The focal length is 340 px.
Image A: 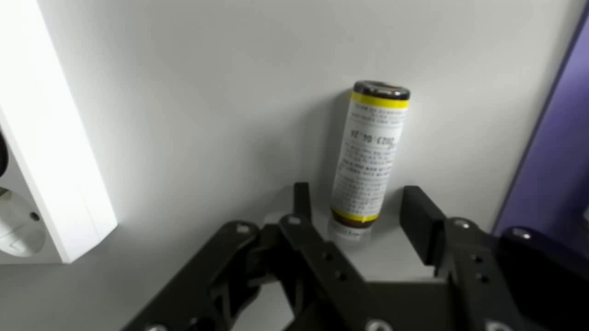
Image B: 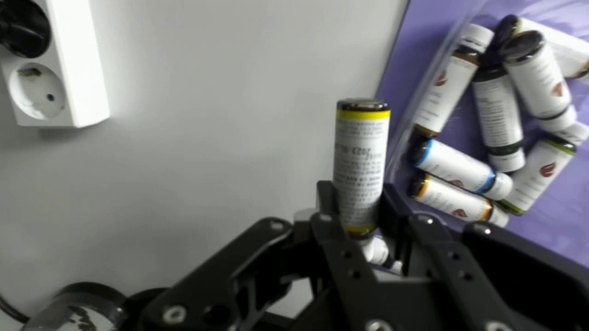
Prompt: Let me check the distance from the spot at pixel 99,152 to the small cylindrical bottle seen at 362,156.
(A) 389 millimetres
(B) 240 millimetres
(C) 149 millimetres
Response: (B)

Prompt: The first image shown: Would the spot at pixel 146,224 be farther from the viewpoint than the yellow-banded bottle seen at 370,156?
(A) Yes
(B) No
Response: (A)

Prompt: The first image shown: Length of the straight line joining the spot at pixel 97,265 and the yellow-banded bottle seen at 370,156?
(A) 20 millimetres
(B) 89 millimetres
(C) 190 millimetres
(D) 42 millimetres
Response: (C)

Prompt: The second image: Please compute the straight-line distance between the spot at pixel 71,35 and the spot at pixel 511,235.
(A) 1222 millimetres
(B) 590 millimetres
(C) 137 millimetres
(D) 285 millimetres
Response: (D)

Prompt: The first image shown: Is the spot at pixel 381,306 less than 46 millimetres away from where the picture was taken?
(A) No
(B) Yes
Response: (A)

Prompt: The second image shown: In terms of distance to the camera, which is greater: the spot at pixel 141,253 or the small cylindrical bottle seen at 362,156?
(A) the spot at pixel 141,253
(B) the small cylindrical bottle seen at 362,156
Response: (A)

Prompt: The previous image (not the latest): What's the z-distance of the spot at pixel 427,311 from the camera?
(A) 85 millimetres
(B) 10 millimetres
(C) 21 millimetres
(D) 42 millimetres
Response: (A)

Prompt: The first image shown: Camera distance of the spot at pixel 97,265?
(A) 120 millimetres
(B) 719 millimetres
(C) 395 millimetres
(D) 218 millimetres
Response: (D)

